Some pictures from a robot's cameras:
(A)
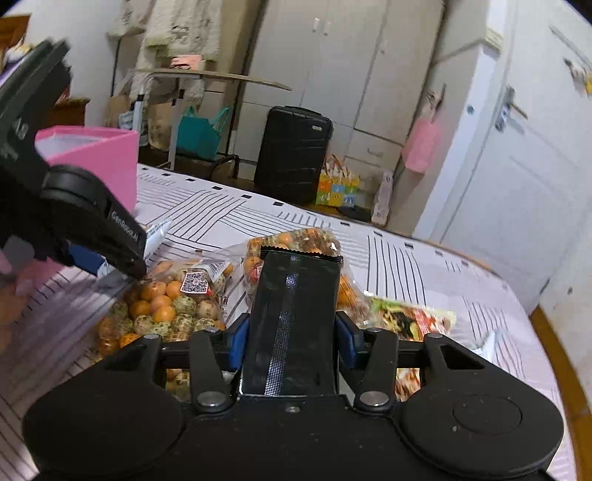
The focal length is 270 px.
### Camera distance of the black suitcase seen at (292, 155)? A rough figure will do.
Approximately 1.46 metres

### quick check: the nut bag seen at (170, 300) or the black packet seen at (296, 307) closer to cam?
The black packet

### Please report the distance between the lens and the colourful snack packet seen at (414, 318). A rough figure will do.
Approximately 0.20 metres

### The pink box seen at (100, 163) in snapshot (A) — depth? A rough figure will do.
Approximately 0.22 metres

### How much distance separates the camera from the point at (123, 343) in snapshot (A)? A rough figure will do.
Approximately 0.15 metres

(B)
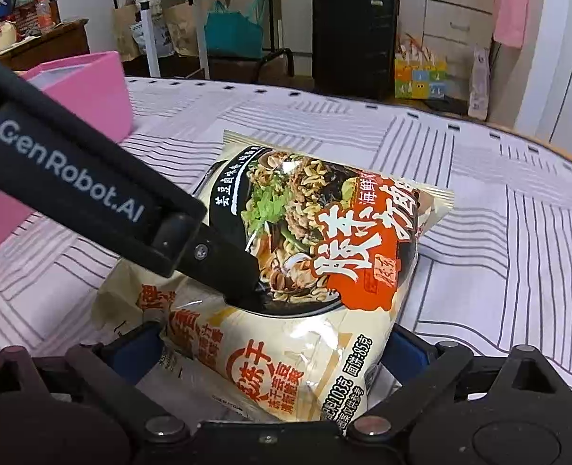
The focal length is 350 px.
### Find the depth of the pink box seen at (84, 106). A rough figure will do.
Approximately 0.31 metres

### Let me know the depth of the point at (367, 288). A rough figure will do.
Approximately 0.12 metres

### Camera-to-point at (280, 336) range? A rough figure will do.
Approximately 0.11 metres

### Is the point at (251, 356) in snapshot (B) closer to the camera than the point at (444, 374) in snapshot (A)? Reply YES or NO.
NO

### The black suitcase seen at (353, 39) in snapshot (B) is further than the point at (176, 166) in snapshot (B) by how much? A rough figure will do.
Approximately 1.03 metres

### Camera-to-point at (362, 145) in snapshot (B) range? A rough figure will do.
Approximately 0.33 metres

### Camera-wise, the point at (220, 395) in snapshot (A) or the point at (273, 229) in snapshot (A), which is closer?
The point at (220, 395) in snapshot (A)

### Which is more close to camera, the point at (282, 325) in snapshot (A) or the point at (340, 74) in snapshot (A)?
The point at (282, 325) in snapshot (A)

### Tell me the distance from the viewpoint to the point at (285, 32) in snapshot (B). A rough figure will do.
Approximately 1.57 metres

